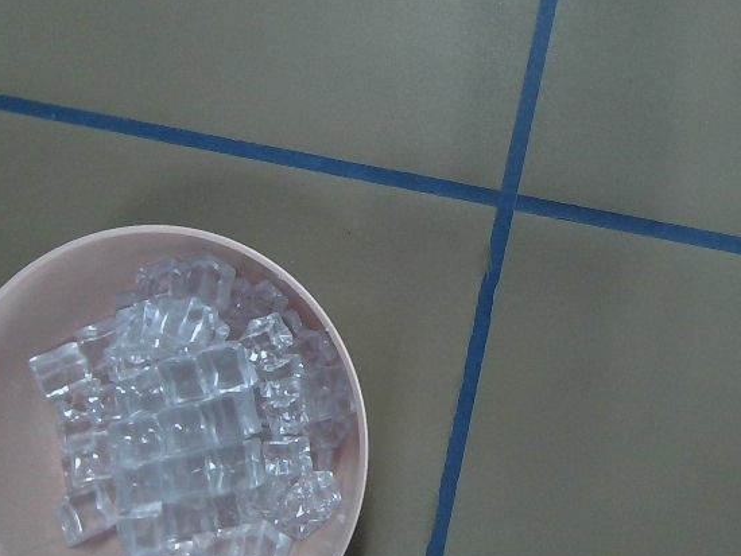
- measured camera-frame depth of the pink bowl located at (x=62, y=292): 312 mm
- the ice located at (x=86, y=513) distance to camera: 329 mm
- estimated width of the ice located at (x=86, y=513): 29 mm
